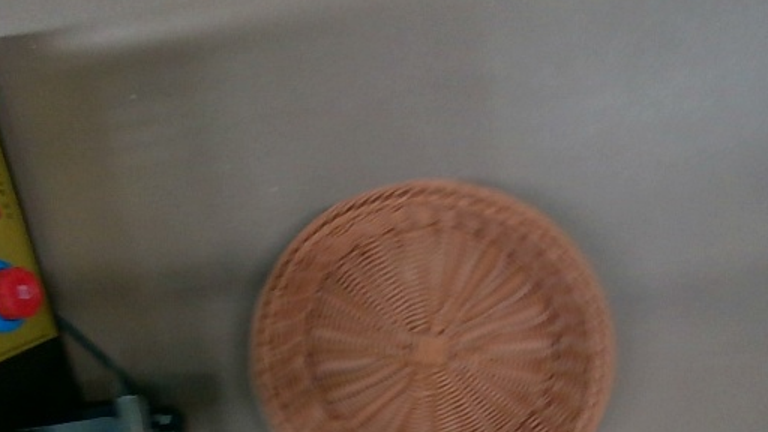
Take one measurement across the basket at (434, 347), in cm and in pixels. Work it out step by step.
True size ≈ 29.1 cm
Opposite edges: (267, 416), (598, 286)
Size in pixels = √((598 - 267)² + (416 - 286)²) = 356 px
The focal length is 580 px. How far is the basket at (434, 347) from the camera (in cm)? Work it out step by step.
Distance = focal length · true size / size in pixels = 580 · 29.1 / 356 = 47.4 cm
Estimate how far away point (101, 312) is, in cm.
53.0
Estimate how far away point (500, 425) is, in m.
0.529
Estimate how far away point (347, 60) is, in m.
0.470
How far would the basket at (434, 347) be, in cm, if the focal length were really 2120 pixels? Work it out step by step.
Distance = focal length · true size / size in pixels = 2120 · 29.1 / 356 = 173.3 cm
